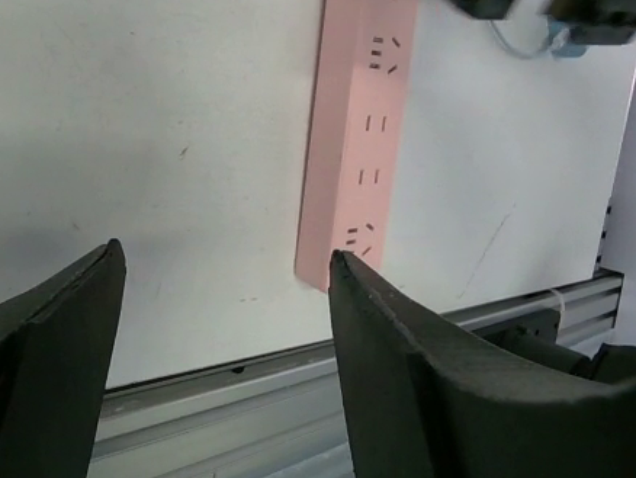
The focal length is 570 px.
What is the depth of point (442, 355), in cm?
8.1
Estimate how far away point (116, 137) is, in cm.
23.7
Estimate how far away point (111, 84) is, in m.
0.23
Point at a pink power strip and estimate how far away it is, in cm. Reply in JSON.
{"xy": [371, 7], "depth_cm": 27.5}
